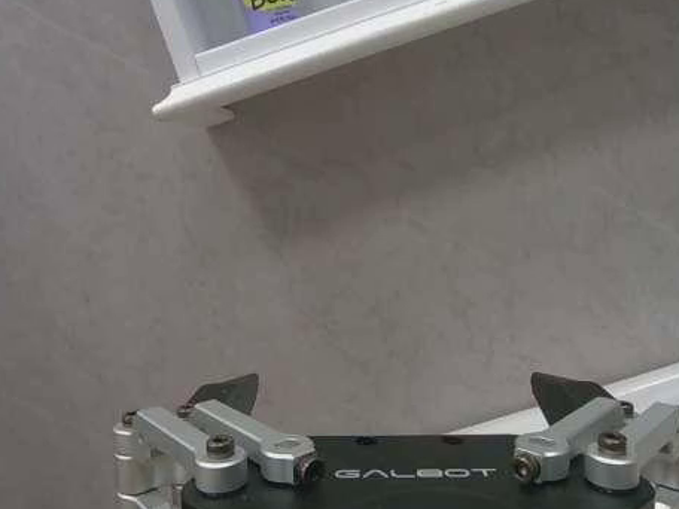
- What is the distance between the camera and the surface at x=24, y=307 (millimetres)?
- 434 mm
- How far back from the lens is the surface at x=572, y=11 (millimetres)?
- 385 mm
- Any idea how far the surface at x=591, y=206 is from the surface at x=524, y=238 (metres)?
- 0.052 m
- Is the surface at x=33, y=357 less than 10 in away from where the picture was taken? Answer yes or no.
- no
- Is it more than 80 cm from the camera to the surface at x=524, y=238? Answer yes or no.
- no
